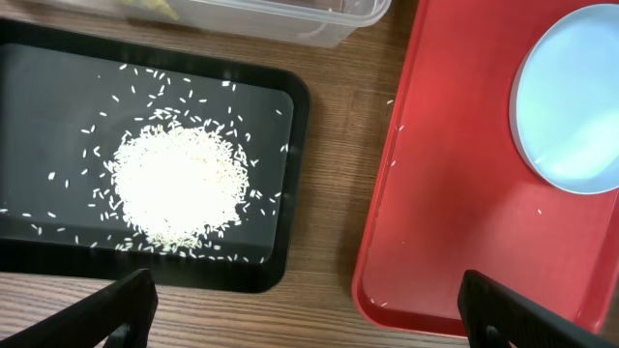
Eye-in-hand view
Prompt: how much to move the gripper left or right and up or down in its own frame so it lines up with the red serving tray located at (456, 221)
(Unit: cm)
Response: Right 15.4 centimetres, down 11.5 centimetres

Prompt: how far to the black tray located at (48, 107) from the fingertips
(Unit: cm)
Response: Approximately 28.9 centimetres

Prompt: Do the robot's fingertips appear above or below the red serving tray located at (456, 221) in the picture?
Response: Below

